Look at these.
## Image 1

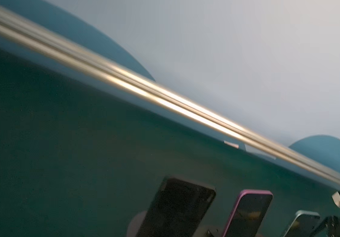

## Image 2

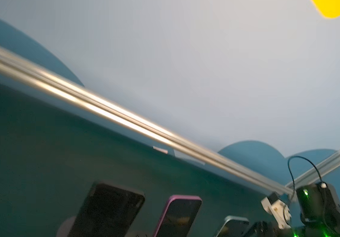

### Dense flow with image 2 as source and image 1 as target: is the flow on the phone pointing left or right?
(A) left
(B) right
B

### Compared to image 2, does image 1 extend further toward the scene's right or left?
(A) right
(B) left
B

